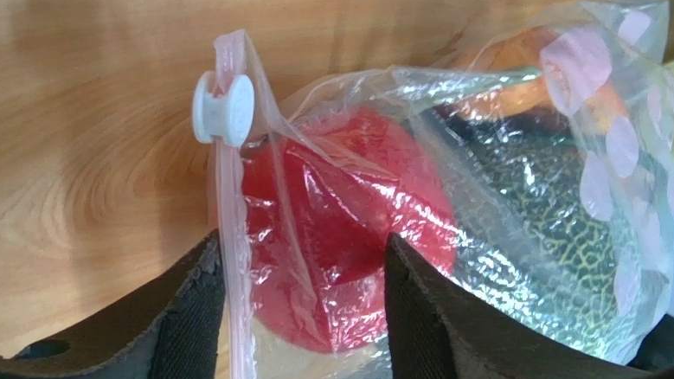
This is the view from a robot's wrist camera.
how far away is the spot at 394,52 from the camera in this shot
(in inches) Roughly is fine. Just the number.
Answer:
10
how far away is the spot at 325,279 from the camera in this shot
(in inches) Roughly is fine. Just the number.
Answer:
6
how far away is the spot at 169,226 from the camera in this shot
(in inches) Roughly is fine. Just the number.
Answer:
8
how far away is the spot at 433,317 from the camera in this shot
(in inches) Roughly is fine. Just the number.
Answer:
4
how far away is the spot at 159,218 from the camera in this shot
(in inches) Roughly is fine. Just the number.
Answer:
7
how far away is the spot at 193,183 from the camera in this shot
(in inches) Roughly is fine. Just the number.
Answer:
8
